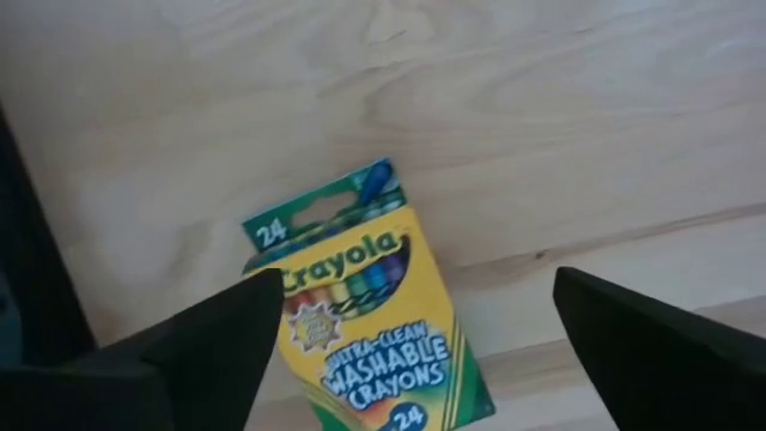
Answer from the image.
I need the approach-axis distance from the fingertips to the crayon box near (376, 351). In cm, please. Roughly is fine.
around 4cm

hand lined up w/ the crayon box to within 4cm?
nope

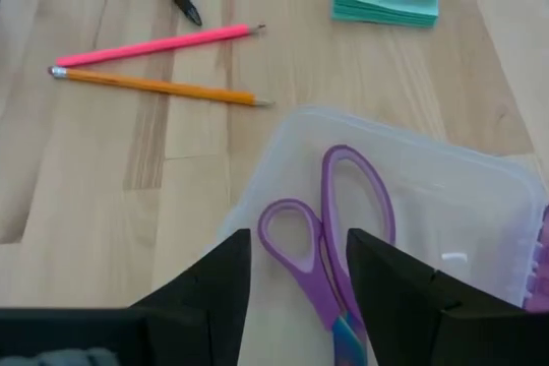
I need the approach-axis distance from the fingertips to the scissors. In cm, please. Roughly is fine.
around 4cm

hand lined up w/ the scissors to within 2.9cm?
nope

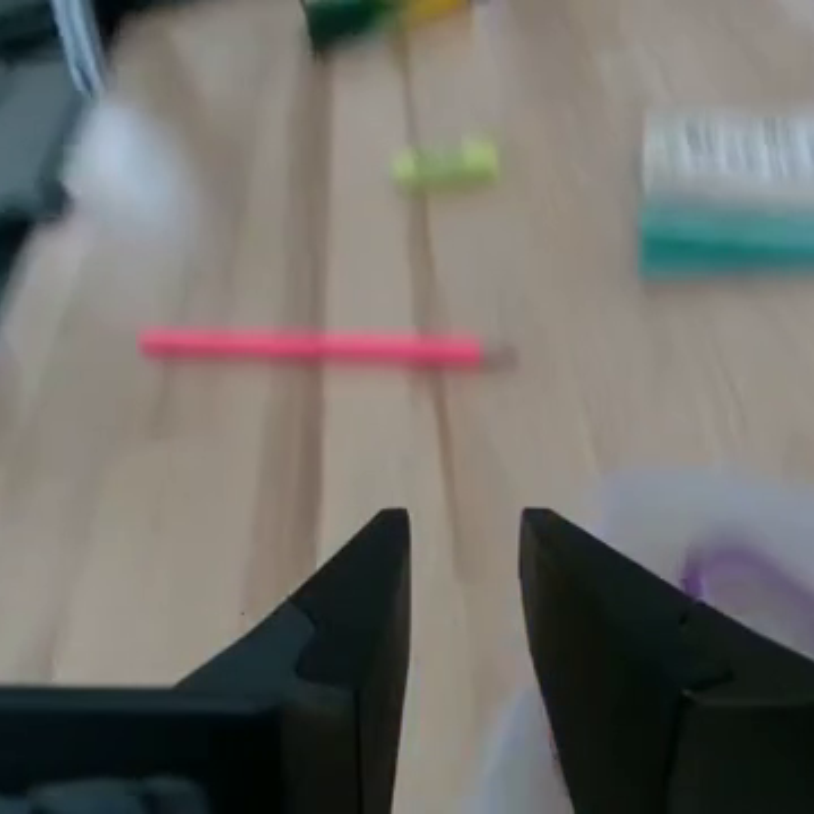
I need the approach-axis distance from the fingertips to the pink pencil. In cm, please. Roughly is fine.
around 20cm

